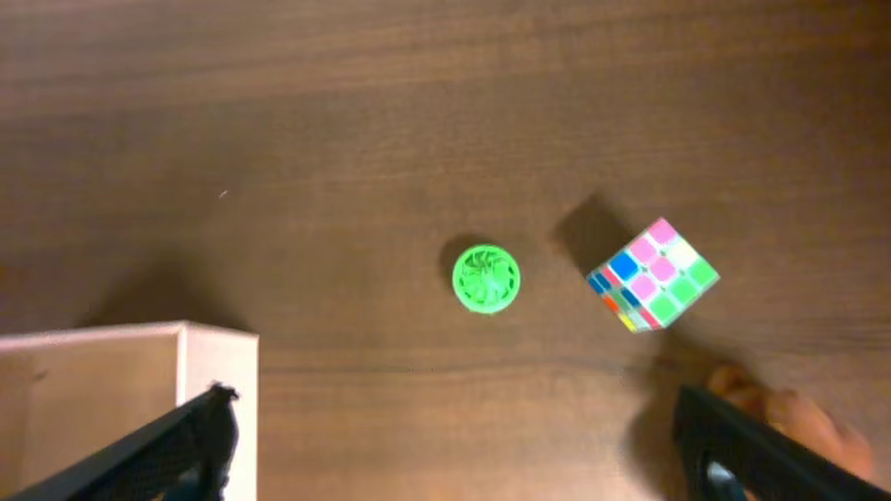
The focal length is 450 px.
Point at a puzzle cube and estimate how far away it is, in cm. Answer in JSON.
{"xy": [655, 279], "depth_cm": 31.3}
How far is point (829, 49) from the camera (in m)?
0.421
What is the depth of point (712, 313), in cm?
35.9
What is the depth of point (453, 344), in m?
0.359
